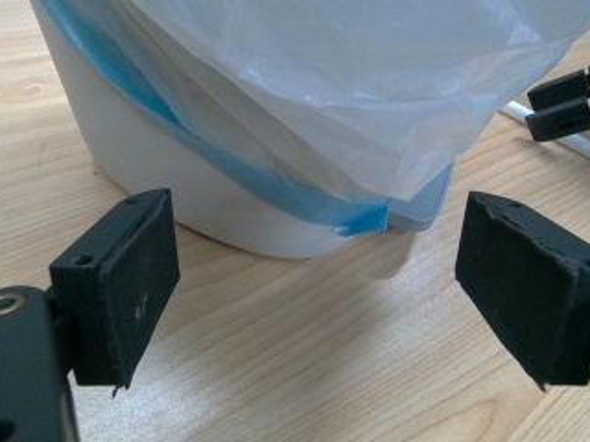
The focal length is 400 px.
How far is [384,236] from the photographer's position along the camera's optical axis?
0.774ft

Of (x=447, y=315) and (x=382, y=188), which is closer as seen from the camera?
(x=382, y=188)

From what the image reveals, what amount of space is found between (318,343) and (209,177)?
9.2 cm

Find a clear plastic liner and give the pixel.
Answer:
(345, 83)

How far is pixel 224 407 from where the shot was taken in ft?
0.549

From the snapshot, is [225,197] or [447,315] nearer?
[225,197]

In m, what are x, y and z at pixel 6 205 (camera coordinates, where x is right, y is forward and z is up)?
(-0.152, 0.209, 0.008)

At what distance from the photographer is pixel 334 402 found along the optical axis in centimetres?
17.5

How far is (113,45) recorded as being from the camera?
0.132 meters

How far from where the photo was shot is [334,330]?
7.71 inches

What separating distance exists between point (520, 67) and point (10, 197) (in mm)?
243

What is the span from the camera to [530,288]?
8.3cm

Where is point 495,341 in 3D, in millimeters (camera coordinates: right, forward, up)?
(103, 205, -62)

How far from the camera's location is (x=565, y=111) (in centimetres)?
28.8

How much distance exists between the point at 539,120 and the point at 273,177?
248mm

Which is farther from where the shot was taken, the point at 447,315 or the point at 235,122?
the point at 447,315

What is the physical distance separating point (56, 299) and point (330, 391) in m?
0.136

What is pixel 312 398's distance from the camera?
0.175 metres
